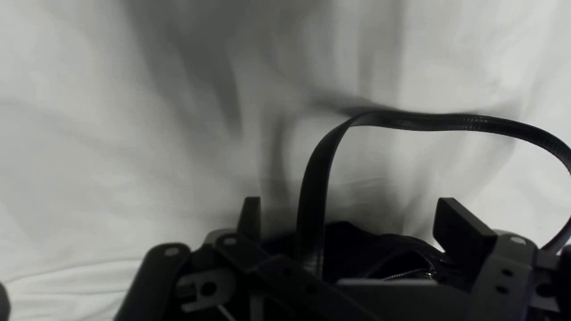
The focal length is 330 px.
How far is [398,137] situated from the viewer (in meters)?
0.262

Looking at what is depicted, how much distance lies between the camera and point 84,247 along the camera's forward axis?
0.235m

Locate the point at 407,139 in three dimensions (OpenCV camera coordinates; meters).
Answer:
(0.097, -0.019, 0.266)

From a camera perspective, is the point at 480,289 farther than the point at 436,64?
No

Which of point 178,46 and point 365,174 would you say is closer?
point 178,46

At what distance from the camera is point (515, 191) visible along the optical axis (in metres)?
0.339

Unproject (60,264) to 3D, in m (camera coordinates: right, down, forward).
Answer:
(-0.163, 0.074, 0.236)

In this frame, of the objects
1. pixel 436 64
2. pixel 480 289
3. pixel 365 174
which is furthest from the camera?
pixel 365 174

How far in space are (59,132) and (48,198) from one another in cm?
4.9

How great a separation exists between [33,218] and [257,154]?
15.2 centimetres

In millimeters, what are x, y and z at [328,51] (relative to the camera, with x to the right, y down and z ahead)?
(26, -71, 210)

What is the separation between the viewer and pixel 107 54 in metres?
0.178

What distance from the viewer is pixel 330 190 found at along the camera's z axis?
0.893 ft

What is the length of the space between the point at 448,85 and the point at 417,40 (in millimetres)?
49

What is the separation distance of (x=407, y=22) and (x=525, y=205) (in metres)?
0.269

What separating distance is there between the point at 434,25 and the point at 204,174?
0.614 ft

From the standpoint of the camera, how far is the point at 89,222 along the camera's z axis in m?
0.227

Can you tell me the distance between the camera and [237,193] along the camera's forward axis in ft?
0.816

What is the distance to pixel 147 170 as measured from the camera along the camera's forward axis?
8.63 inches

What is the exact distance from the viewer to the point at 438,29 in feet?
0.728

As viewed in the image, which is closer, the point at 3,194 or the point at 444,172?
the point at 3,194

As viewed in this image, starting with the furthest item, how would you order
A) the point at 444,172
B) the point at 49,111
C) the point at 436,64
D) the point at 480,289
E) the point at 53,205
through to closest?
the point at 444,172, the point at 436,64, the point at 53,205, the point at 49,111, the point at 480,289

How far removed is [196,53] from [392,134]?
6.22 inches
